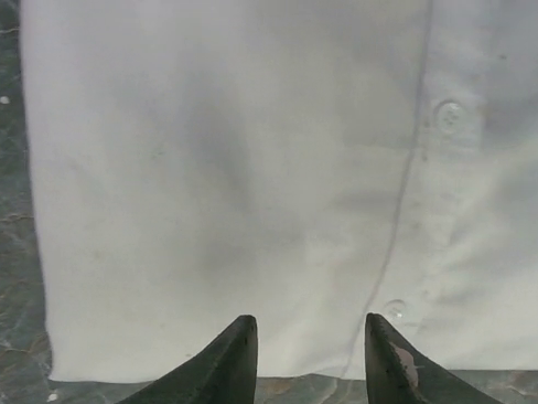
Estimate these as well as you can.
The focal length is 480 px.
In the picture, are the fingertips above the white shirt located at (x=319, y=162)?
Nope.
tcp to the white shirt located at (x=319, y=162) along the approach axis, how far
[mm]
59
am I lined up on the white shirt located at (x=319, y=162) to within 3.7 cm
Yep.
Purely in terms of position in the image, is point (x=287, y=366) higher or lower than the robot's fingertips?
Lower.
